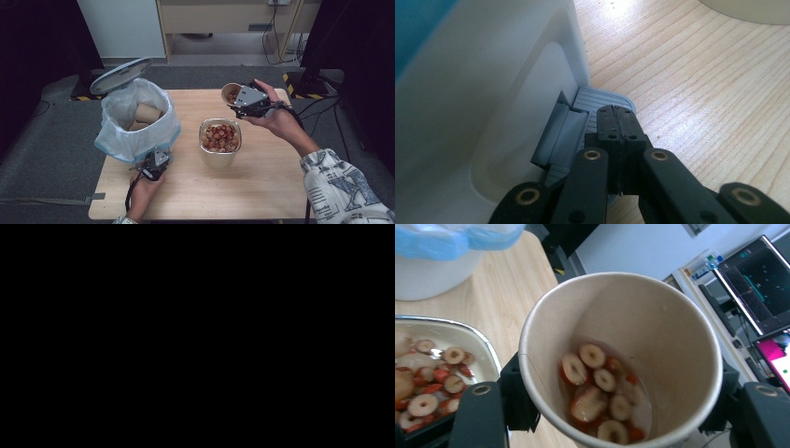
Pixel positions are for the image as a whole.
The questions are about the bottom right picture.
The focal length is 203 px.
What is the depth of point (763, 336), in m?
1.394
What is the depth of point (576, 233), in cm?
149.8
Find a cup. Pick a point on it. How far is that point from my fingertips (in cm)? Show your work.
Where the fingertips would meet: at (607, 348), depth ≈ 11.2 cm
Cup: at (656, 330), depth ≈ 10.6 cm
Forward = object depth - fingertip depth = 10.6 - 11.2 = -0.6 cm
Right of the fingertips ≈ 2.5 cm
Down from the fingertips ≈ -0.9 cm
Total distance = √(forward² + right² + down²) = √((-0.6)² + 2.5² + (-0.9)²) = 2.7 cm
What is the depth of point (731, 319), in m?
1.776
